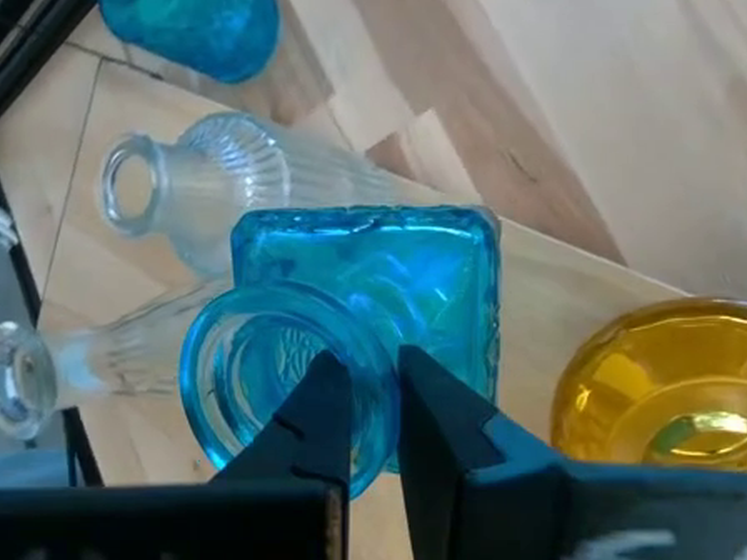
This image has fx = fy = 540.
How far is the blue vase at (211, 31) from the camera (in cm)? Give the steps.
Real size: about 9.6 cm
Opposite edges: (110, 31), (277, 31)
Size in pixels = 277 - 110 = 167 px
Distance = focal length * real size / size in pixels = 540 * 9.6 / 167 = 31.0 cm
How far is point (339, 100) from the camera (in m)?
0.309
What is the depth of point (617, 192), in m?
0.242
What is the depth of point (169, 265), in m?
0.322
